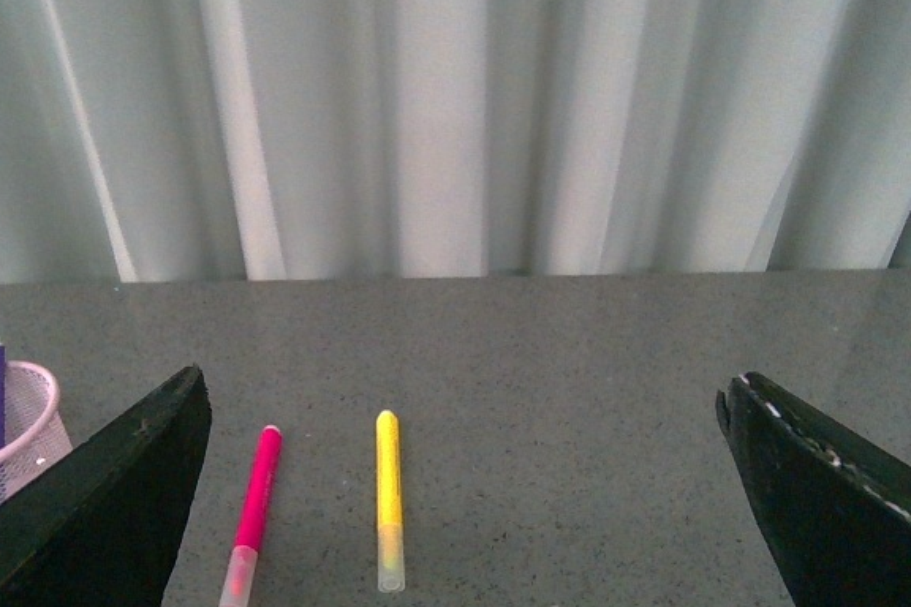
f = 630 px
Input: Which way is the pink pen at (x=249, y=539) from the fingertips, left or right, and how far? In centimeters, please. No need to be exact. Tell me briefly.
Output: For the pink pen at (x=249, y=539): 10 cm to the left.
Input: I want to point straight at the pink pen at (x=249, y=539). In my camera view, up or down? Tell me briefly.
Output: Shift down.
